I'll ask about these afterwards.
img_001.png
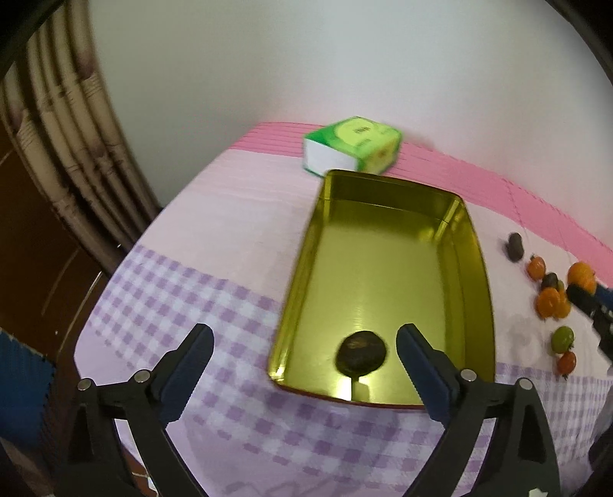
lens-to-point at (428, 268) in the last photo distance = 23.9 cm
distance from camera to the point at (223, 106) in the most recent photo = 48.0 cm
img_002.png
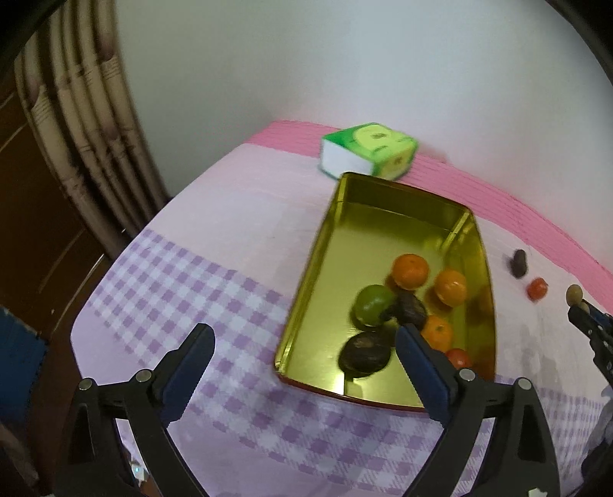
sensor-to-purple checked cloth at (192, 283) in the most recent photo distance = 23.1 cm
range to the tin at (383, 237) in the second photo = 26.9 cm
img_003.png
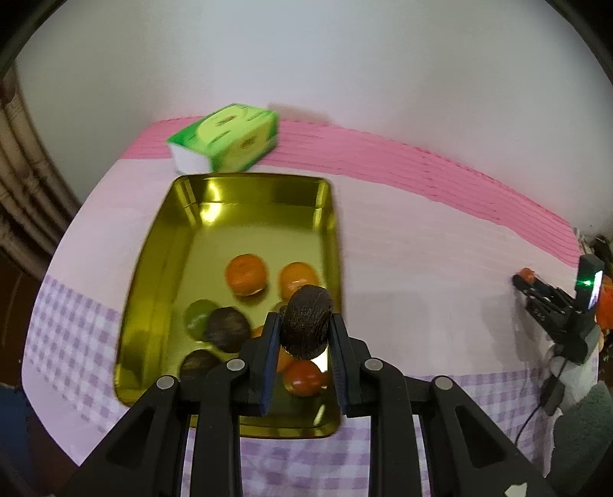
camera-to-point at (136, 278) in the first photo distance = 24.5 cm
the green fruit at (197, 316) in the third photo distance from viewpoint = 17.2 cm
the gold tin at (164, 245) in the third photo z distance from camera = 21.6 cm
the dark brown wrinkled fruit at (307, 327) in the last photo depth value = 10.7 cm
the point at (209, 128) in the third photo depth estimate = 25.3 cm
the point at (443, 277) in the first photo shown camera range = 23.2 cm
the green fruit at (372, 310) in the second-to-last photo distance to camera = 18.7 cm
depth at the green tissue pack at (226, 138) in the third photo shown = 24.7 cm
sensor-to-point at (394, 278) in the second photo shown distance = 22.2 cm
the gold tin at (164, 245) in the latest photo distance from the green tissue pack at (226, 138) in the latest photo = 14.4 cm
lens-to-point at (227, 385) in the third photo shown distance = 6.5 cm
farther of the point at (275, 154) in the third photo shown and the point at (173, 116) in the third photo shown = The point at (173, 116) in the third photo shown
